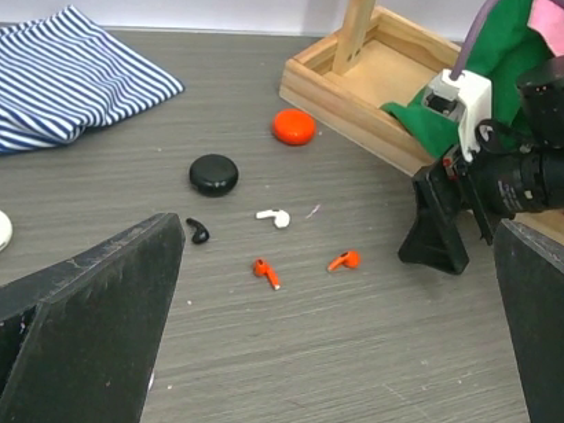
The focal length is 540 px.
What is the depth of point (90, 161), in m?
0.533
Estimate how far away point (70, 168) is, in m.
0.522
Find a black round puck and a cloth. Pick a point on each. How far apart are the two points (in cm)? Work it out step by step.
Black round puck: pixel (213, 173), depth: about 53.6 cm
Cloth: pixel (36, 81), depth: about 55.8 cm
Gap in the image plane: about 21.4 cm
Depth gap = 55.8 - 53.6 = 2.2 cm
Straight-line distance = sqrt(gap in the image plane^2 + depth gap^2) = sqrt(21.4^2 + 2.2^2) = 21.5 cm
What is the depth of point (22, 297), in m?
0.086
